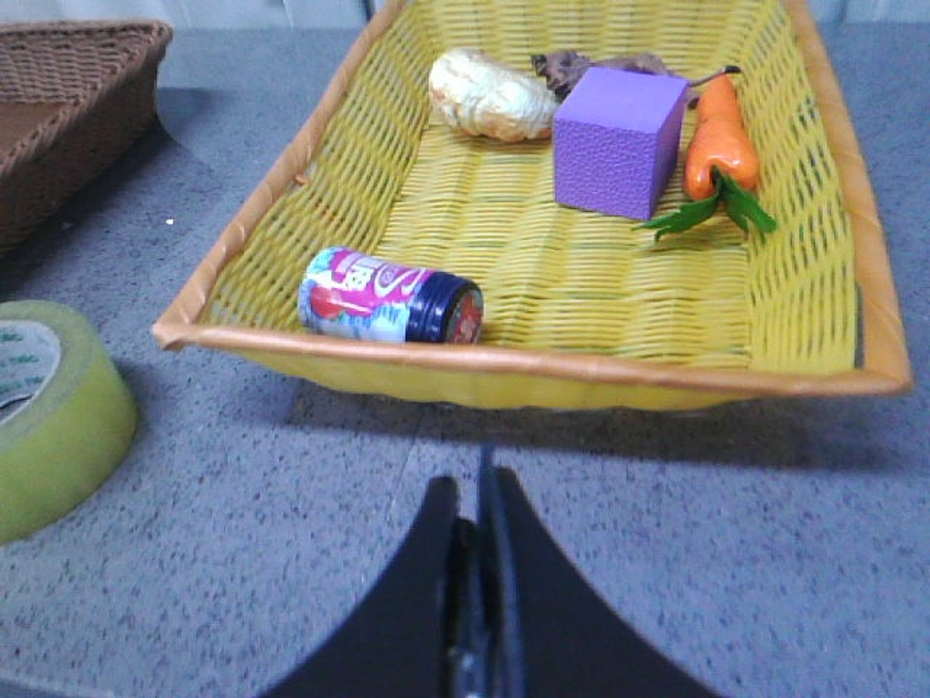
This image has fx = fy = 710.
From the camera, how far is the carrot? 407 mm
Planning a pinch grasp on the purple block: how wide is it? 77 mm
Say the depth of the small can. 322 mm
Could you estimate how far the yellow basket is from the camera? 267 mm
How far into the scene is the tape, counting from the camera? 297 mm
